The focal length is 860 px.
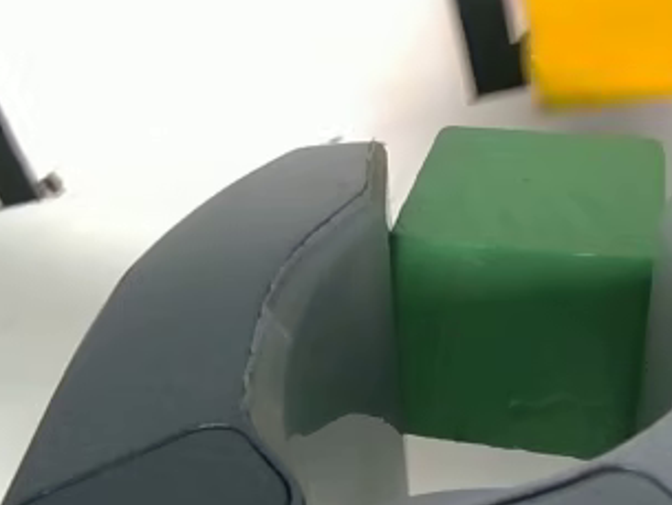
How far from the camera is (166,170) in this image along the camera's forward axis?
32.3cm

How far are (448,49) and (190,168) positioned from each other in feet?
0.344

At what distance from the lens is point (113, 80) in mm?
308

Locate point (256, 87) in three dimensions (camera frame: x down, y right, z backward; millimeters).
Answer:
(-58, -27, -302)

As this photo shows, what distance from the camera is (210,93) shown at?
30.5 cm

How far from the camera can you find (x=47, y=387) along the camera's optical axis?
1.263 ft

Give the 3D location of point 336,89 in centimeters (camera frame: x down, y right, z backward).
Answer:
(-5.7, 0.0, -29.8)

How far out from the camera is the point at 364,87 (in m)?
0.296

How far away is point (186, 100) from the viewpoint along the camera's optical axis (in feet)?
1.011

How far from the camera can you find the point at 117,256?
346mm

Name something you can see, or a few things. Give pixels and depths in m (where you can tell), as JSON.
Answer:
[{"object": "yellow cube", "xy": [611, 3], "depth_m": 0.193}, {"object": "green cube", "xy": [527, 285]}]

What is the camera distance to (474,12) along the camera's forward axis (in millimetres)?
278
